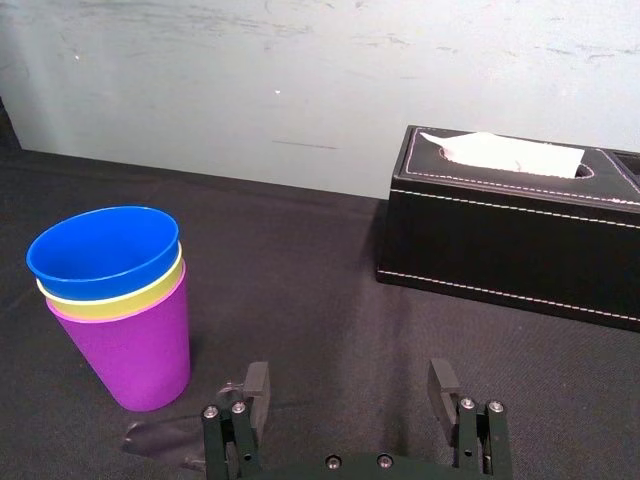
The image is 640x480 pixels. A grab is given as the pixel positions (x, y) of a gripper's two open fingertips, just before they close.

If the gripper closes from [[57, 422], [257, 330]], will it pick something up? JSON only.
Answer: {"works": false, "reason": "misses"}

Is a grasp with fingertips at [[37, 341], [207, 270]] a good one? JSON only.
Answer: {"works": true}

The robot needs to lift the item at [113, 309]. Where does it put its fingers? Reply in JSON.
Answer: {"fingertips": [[23, 319], [205, 263]]}

